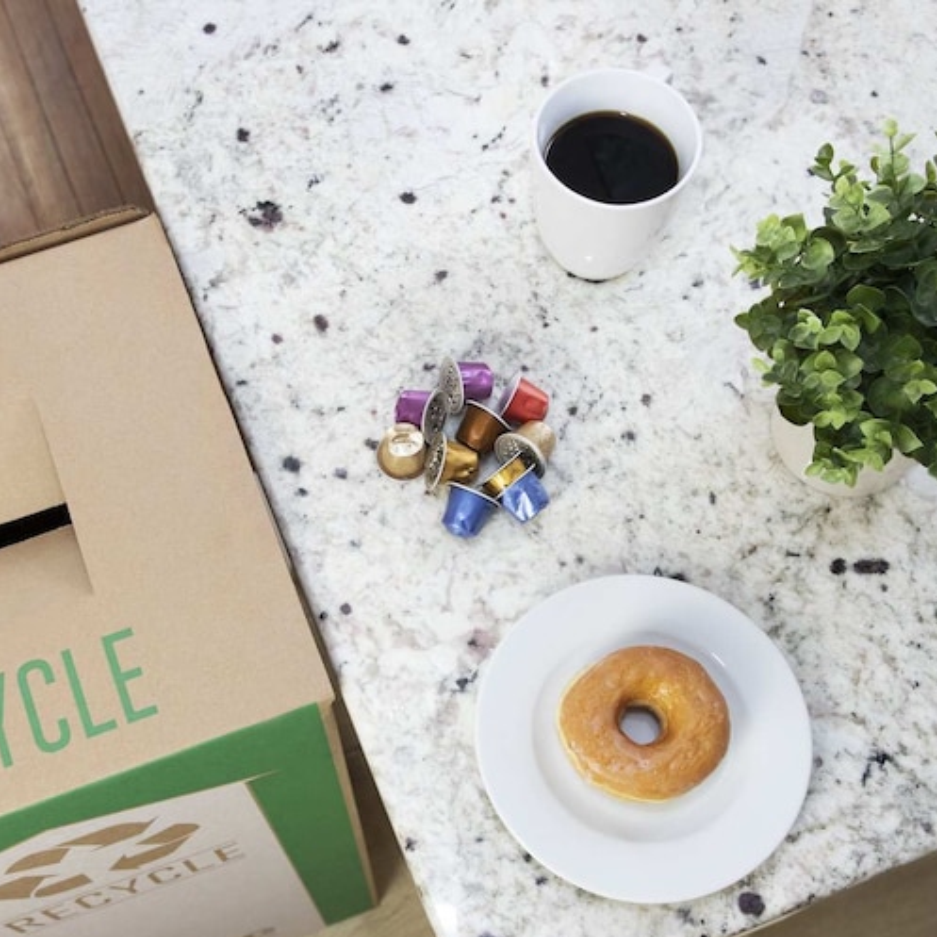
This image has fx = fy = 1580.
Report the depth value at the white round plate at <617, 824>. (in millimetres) 843 mm
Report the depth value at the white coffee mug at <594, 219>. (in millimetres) 882 mm
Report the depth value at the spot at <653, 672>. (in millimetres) 825 mm
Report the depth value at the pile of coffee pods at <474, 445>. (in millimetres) 897 mm
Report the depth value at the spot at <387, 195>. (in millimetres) 970 mm
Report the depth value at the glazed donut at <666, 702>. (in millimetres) 825 mm
